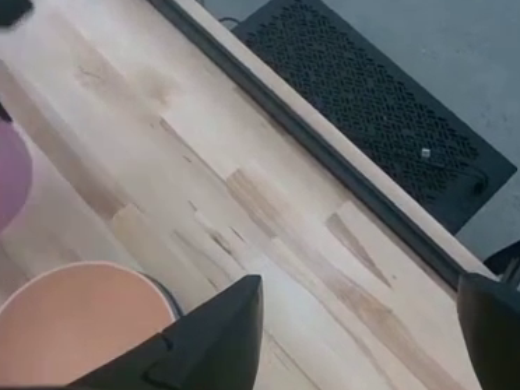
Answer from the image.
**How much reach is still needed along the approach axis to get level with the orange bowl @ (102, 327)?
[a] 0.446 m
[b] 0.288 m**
[b] 0.288 m

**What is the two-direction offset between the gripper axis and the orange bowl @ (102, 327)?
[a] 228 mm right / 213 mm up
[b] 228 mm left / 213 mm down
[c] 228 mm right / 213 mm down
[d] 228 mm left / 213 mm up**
[b] 228 mm left / 213 mm down

